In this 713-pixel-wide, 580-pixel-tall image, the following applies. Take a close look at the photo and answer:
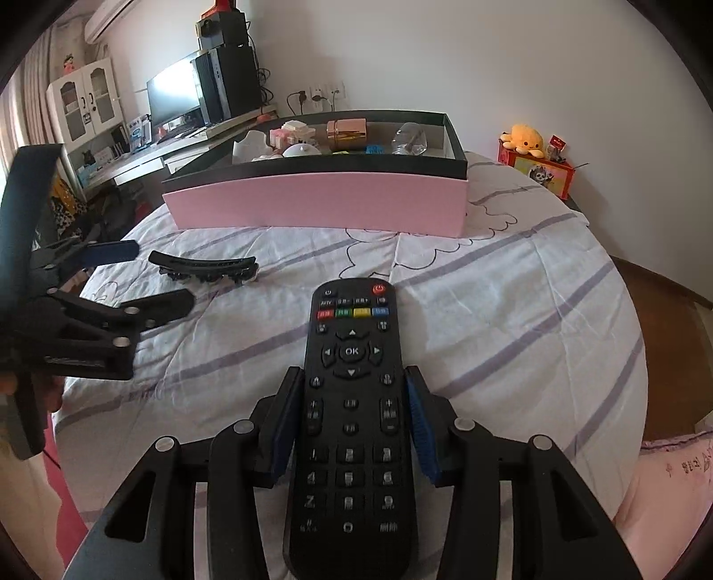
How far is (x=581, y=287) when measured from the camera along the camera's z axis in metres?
0.137

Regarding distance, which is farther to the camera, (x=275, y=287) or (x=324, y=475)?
(x=275, y=287)

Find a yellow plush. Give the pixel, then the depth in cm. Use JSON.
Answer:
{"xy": [526, 138], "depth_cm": 75.4}

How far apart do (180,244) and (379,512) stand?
255 millimetres

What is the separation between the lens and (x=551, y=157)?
808 millimetres

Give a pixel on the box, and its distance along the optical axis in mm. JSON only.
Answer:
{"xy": [311, 205], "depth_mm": 194}

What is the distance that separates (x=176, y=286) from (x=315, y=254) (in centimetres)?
10.9

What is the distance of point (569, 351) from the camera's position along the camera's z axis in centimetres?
11.0

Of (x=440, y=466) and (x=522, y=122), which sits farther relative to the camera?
(x=522, y=122)

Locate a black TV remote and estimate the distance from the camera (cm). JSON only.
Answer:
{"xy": [351, 402], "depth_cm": 10.0}

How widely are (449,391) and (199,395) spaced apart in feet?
0.387

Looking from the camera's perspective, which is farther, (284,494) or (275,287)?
(275,287)

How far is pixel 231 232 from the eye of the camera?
21.6 centimetres

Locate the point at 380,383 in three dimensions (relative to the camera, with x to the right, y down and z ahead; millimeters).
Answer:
(12, 31, 106)

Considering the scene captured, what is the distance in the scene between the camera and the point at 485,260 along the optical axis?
0.530ft

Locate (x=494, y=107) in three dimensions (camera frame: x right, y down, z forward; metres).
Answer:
(0.622, -0.859, 0.837)

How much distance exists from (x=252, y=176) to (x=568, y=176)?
3.968ft

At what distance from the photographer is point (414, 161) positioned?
15.4 centimetres

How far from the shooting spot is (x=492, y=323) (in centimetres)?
12.9

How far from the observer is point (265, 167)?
0.179m
